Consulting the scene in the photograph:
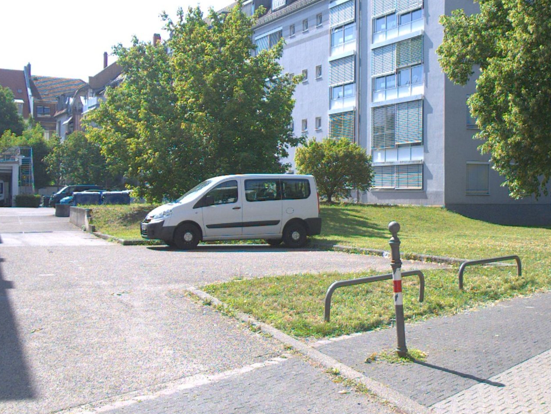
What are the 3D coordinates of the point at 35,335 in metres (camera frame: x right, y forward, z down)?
(-2.36, 7.14, 1.20)

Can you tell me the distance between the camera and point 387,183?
37733 millimetres

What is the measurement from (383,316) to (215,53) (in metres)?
20.2

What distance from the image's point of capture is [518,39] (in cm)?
1761

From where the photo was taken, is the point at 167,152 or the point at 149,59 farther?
the point at 149,59

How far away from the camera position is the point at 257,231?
62.5 feet

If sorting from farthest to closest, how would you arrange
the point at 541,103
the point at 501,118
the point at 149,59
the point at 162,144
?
the point at 149,59
the point at 162,144
the point at 501,118
the point at 541,103

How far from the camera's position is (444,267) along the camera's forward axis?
1141 centimetres

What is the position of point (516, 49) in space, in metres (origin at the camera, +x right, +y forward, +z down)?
(6.05, 17.48, -3.76)

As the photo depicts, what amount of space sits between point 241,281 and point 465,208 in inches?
1024

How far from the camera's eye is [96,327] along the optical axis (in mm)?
7447

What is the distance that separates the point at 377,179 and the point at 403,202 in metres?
2.50

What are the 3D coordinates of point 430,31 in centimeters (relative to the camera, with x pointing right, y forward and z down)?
(766, 3466, -829)

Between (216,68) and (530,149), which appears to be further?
(216,68)

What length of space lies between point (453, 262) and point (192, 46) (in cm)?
2058

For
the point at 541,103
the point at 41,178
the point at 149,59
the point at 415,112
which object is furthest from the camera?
the point at 41,178

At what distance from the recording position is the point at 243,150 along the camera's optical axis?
27.1 meters

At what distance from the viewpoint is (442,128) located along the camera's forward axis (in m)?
33.9

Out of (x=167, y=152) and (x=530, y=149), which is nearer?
(x=530, y=149)

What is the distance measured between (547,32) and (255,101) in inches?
452

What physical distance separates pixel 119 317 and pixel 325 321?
2327 millimetres

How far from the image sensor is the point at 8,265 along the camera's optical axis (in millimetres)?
13827

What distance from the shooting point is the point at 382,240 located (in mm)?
19621
